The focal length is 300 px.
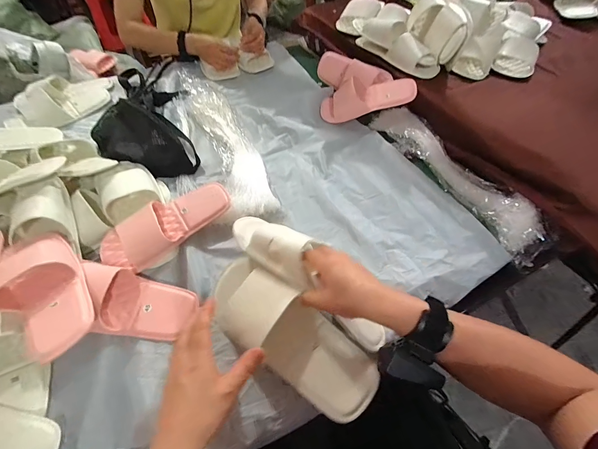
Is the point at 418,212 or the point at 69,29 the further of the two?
the point at 69,29

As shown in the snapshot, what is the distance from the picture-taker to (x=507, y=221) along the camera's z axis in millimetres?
556

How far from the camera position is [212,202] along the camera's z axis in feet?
1.80

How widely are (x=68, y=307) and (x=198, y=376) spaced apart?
0.23 m

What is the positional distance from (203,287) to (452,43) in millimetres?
763

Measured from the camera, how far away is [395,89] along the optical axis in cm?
70.4

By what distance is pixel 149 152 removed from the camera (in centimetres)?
60.2

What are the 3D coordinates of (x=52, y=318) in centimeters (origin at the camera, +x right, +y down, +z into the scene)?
(-32.2, 12.3, 38.5)

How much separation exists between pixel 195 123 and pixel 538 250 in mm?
777

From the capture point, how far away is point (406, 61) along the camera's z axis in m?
0.70

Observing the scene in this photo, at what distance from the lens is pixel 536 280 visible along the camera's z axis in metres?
1.25

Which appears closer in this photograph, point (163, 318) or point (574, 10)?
point (163, 318)

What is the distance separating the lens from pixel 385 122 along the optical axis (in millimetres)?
733

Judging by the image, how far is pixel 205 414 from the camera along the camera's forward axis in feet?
0.95

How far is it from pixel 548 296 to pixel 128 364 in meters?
1.51

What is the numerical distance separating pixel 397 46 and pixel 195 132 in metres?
0.53

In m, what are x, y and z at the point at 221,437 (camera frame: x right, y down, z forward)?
(-0.100, 0.276, 0.383)

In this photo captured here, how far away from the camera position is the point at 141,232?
50.8 centimetres

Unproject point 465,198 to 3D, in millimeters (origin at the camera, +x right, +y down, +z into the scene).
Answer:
(346, -54, 613)

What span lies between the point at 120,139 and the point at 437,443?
0.79 m

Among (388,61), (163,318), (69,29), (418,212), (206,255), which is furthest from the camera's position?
(69,29)

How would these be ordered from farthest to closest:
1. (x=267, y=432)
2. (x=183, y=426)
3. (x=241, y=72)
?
(x=241, y=72), (x=267, y=432), (x=183, y=426)

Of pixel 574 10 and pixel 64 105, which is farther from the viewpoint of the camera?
pixel 574 10
